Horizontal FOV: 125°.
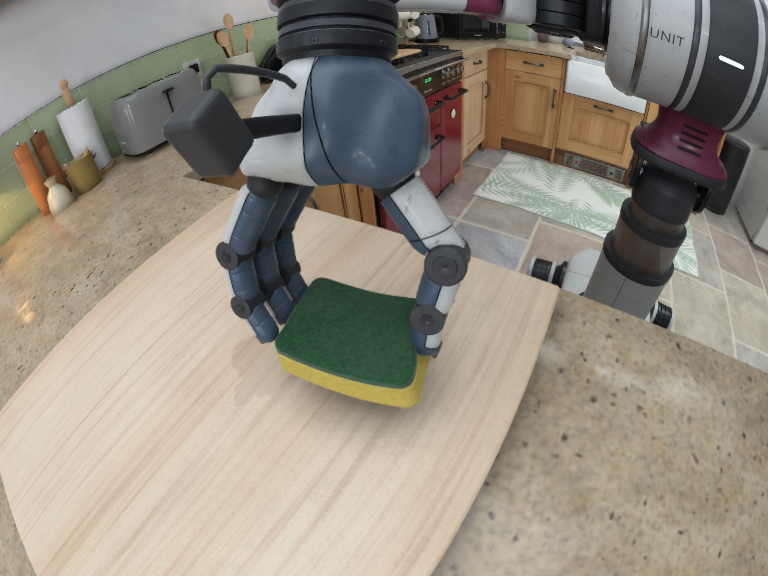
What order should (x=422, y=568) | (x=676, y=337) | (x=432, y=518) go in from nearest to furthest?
(x=422, y=568), (x=432, y=518), (x=676, y=337)

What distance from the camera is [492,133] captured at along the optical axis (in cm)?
259.0

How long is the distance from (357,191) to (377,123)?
128.9 centimetres

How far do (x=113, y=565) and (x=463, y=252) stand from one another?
0.33 m

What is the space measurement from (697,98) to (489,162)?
2.40 m

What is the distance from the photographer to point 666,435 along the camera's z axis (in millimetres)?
215

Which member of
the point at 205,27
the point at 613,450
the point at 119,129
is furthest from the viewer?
the point at 205,27

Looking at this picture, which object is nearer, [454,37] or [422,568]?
[422,568]

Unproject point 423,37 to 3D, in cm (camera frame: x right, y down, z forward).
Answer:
(26.6, -168.7, 194.6)

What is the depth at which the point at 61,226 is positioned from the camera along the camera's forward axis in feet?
2.04

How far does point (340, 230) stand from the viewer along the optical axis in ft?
1.31

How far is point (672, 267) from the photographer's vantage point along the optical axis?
1.749 ft

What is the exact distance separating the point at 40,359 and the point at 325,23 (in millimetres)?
556

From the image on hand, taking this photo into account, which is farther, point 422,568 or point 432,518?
point 432,518

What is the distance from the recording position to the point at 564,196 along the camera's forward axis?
83.30 inches

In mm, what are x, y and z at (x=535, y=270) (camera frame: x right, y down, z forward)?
(441, -51, 959)

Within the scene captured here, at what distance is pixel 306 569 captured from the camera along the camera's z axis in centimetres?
16.3

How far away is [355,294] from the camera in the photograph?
236 mm

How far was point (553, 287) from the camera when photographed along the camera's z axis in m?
0.31

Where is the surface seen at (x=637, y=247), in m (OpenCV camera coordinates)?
(0.452, -0.072, 0.512)

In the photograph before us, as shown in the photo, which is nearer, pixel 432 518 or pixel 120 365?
pixel 432 518

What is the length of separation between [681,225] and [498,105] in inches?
93.62

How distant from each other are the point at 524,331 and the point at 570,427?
9.0 cm
